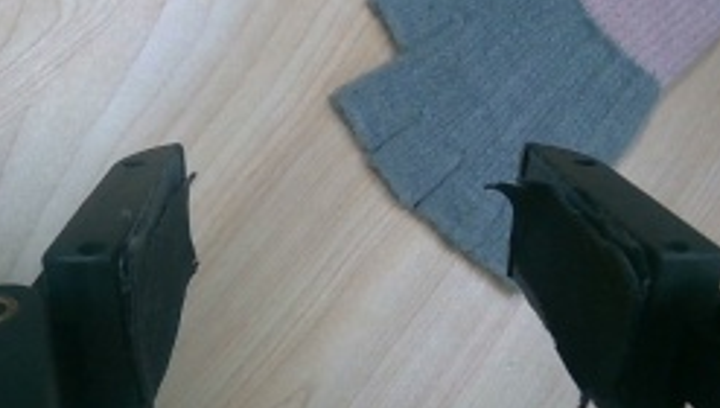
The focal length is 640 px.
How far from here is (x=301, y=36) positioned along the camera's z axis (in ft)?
0.766

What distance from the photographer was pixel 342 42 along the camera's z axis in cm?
23.6

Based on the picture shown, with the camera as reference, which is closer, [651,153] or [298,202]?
[298,202]

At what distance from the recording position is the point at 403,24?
24.0 cm

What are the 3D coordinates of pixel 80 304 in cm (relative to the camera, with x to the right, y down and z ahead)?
(-3.4, 1.2, 7.5)

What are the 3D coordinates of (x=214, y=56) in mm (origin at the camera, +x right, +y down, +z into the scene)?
(-53, -53, 225)

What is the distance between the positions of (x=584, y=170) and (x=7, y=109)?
0.190 m

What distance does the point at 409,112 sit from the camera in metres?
0.232

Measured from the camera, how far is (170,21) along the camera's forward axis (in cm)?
22.5

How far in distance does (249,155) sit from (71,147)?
60mm

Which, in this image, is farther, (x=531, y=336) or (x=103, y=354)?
(x=531, y=336)

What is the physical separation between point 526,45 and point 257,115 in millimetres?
107

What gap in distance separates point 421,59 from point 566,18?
0.210 ft

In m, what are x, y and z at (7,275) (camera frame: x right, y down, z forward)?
(-0.114, 0.023, 0.195)

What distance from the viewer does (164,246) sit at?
0.303 feet

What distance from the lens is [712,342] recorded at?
76mm

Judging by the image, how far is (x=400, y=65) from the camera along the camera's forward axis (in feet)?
0.771

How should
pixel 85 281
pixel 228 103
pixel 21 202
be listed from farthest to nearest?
pixel 228 103 → pixel 21 202 → pixel 85 281

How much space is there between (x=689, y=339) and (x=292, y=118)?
6.57 inches

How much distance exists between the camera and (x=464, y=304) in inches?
8.78

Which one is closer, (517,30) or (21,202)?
(21,202)

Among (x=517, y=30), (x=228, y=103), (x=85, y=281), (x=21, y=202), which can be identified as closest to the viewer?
(x=85, y=281)
